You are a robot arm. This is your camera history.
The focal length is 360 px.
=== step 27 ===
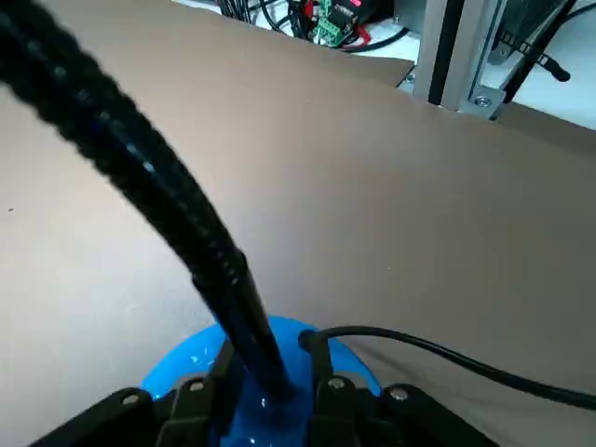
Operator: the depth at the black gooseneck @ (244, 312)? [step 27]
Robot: 8.1 cm
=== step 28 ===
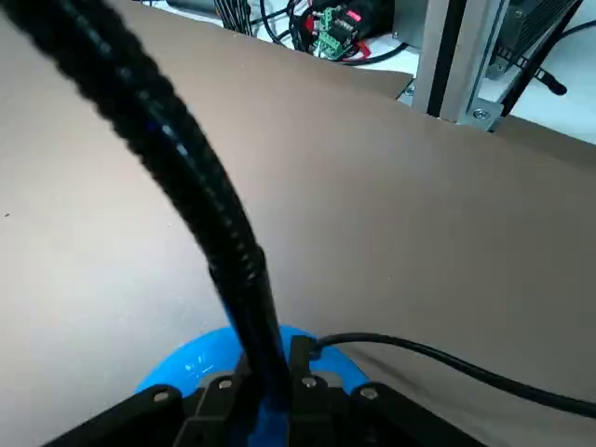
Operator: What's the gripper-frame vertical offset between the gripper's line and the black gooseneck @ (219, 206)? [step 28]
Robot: up by 6.9 cm
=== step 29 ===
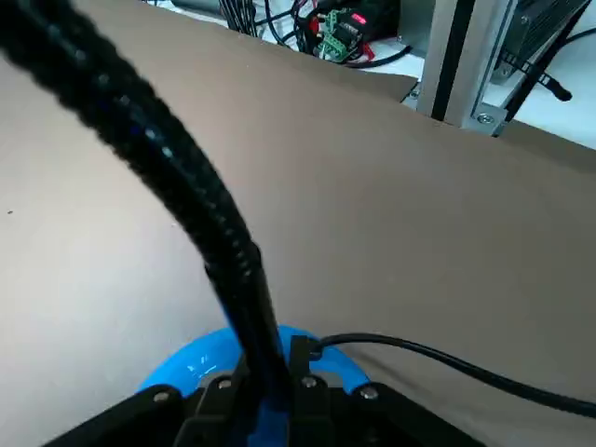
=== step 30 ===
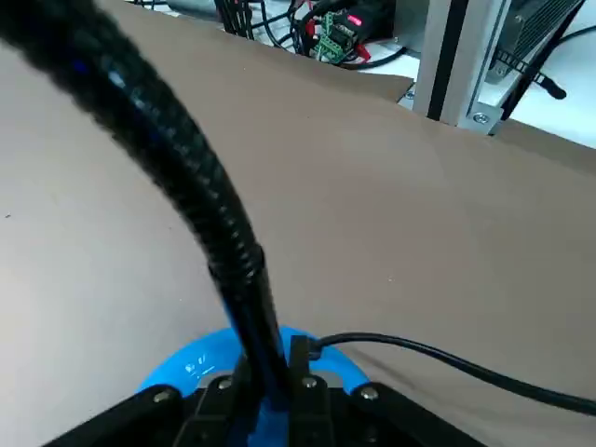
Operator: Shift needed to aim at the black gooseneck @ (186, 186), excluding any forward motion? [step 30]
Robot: left by 0.8 cm, then up by 7.2 cm
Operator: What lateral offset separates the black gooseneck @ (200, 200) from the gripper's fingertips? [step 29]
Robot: left by 0.6 cm
